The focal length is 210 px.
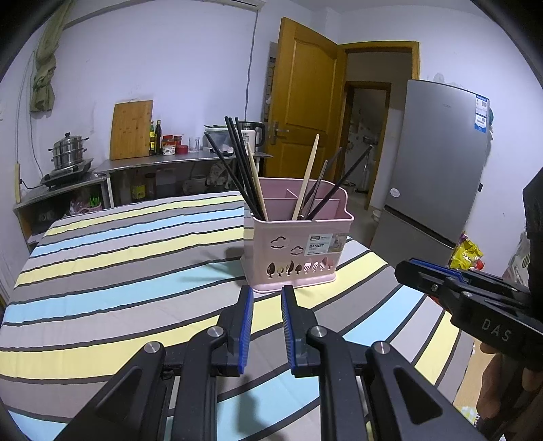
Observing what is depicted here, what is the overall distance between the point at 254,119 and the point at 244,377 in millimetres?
1923

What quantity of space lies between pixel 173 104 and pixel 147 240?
4.680 feet

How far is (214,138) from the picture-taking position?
4.582 ft

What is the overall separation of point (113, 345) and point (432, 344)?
42.6cm

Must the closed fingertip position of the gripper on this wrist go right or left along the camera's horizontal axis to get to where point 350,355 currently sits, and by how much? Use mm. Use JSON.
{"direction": "right", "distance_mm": 29}

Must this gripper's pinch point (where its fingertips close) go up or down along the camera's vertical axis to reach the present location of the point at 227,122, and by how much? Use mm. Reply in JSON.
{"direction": "up", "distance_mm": 167}

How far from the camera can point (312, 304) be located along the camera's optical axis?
27.6 cm

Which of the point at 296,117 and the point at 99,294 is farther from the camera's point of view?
the point at 296,117

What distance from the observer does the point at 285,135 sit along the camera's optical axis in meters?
1.51

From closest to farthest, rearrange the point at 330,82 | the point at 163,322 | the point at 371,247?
the point at 163,322
the point at 371,247
the point at 330,82

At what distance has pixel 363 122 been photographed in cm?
315.6

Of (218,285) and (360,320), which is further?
(218,285)

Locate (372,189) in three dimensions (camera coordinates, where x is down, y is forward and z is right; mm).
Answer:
(-708, 2796, 1551)

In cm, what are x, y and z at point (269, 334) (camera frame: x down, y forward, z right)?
(11.4, 22.6, 0.1)

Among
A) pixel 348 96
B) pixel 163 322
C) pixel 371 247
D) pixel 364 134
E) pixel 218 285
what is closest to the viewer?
pixel 163 322

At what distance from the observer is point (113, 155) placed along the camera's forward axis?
112.1 centimetres

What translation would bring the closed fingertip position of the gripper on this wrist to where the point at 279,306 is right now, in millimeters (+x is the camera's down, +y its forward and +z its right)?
(58, 137, 14)

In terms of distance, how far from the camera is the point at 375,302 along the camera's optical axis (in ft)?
0.93

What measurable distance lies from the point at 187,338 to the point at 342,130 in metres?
3.61

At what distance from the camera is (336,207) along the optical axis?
316mm

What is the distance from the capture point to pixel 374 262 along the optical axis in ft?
1.23

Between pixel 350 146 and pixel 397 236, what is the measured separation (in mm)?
2900

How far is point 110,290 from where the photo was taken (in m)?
0.24

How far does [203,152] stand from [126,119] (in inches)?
26.75

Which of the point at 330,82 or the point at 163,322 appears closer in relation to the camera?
the point at 163,322

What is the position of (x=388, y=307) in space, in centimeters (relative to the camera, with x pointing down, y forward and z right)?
(11.0, 27.5, 18.6)

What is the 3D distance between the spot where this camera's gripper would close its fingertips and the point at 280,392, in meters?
0.12
